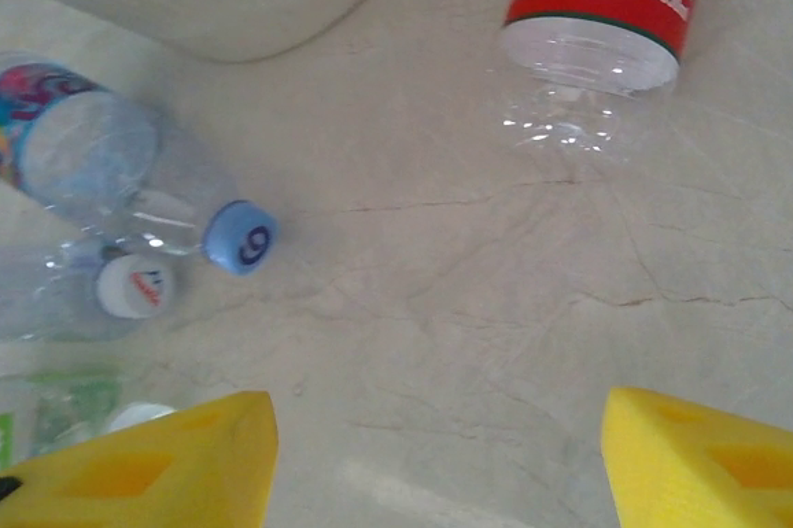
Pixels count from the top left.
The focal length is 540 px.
how far is the blue cap near [240, 237] away from the gripper tips
(A) 289 mm
(B) 165 mm
(C) 95 mm
Answer: (B)
Estimate how far the white cap near [133, 285] sits to the left or right of the gripper tips.
(A) left 146 mm
(B) right 146 mm
Answer: (A)
Depth of the white cap near [133, 285] from the viewer?
(A) 260 mm
(B) 1713 mm
(C) 914 mm
(D) 488 mm
Answer: (A)
